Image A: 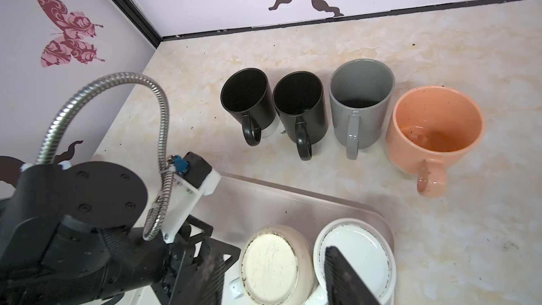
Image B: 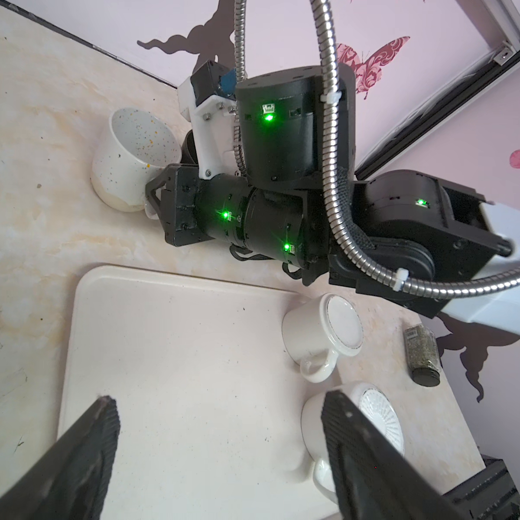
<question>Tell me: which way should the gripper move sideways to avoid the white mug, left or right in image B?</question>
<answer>Left</answer>
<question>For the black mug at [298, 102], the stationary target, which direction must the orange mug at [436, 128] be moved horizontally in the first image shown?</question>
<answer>Left</answer>
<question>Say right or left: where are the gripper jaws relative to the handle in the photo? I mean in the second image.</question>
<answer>Left</answer>
